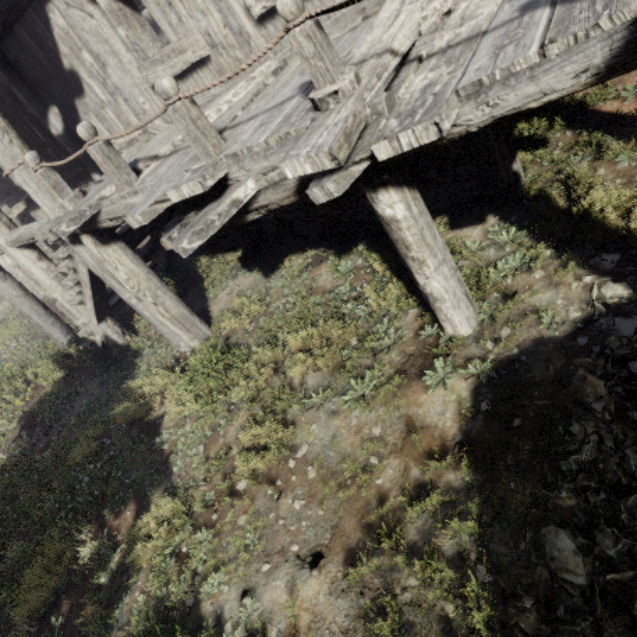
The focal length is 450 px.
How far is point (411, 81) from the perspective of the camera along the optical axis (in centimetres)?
325

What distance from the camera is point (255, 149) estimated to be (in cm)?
381

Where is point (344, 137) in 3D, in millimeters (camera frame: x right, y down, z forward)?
(182, -1199, 2852)

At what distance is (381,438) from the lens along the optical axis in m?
4.43

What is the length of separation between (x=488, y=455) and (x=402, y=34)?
3.54m

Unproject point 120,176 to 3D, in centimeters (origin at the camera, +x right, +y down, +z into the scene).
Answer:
(-221, -162, 510)

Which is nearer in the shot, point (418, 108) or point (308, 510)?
point (418, 108)

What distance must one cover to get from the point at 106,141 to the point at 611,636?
238 inches

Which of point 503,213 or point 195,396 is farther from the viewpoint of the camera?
point 195,396

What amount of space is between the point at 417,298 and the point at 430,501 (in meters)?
2.31

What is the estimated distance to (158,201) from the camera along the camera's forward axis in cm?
428

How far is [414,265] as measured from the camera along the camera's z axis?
415cm

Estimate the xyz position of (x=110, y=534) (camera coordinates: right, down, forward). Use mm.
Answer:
(-2531, 2639, 5923)

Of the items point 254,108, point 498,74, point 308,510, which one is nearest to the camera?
point 498,74

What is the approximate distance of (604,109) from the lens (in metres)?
5.54

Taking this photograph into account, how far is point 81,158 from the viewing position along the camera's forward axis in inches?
343

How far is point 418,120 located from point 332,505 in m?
3.42

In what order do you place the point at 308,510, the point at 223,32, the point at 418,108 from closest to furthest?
the point at 418,108 < the point at 308,510 < the point at 223,32

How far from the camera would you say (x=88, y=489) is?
22.0ft

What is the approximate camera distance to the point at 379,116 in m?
3.06

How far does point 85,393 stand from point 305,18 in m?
8.28

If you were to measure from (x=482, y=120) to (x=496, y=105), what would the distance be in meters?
0.13

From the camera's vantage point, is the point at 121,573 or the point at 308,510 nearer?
the point at 308,510
